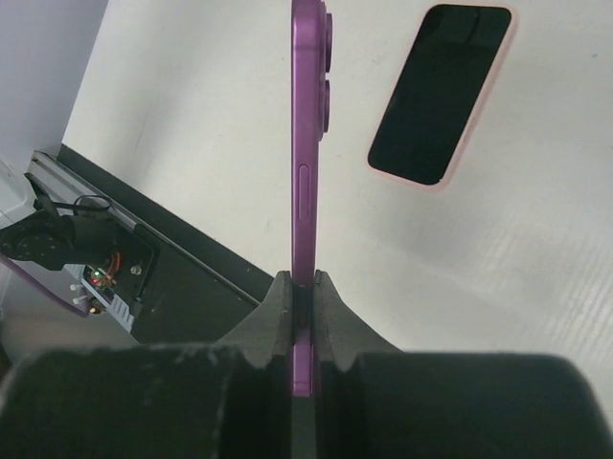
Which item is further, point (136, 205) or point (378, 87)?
point (136, 205)

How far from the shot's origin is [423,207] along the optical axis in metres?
0.306

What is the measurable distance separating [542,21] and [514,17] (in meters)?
0.020

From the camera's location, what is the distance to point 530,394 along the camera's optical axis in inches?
1.24

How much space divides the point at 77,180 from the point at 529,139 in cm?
61.5

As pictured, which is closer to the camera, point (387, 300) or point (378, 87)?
point (387, 300)

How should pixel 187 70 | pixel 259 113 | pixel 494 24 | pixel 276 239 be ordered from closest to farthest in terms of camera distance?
pixel 494 24 → pixel 276 239 → pixel 259 113 → pixel 187 70

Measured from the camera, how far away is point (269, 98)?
15.84 inches

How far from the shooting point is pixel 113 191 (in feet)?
1.768

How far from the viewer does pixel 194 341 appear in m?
0.413

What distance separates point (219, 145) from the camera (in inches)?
17.06

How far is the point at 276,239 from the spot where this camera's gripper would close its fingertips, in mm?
231

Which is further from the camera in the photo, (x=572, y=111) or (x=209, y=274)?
(x=209, y=274)

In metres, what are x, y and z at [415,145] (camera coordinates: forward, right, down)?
(0.304, 0.088, -0.073)

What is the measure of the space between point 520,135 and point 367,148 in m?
0.122

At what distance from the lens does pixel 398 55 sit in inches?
13.05

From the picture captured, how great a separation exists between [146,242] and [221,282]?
0.439 ft

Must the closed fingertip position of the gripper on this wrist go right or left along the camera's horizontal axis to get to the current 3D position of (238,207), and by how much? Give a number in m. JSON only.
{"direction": "left", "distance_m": 0.073}

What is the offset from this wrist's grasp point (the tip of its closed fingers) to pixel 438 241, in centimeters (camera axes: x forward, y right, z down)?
(14.7, 10.5, -1.2)

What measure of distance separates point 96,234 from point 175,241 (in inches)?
4.29

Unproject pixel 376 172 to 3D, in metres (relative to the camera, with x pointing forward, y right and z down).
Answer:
(0.326, 0.060, -0.054)

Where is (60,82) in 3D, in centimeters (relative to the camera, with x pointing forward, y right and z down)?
(66.5, -44.4, -27.4)

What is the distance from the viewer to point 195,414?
0.101ft

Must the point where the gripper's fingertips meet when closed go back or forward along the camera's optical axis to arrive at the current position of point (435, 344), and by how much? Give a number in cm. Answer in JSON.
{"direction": "forward", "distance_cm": 14.1}

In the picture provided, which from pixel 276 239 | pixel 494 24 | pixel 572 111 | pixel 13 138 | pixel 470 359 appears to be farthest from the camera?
pixel 13 138

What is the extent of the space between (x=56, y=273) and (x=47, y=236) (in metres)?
0.220

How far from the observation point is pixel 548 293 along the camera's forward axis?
10.07 inches
